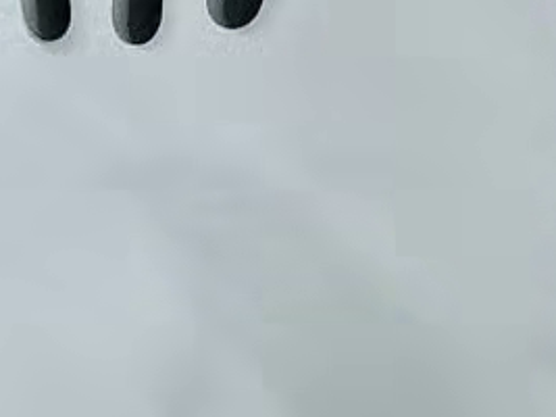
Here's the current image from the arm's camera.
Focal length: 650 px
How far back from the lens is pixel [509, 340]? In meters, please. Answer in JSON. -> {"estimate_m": 0.640}
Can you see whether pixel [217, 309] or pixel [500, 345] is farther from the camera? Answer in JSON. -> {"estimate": "pixel [500, 345]"}
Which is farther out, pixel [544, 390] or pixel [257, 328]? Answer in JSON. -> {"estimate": "pixel [544, 390]"}
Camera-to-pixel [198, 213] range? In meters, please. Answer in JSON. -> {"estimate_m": 0.425}
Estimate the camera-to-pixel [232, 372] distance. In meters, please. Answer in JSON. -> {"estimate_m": 0.448}
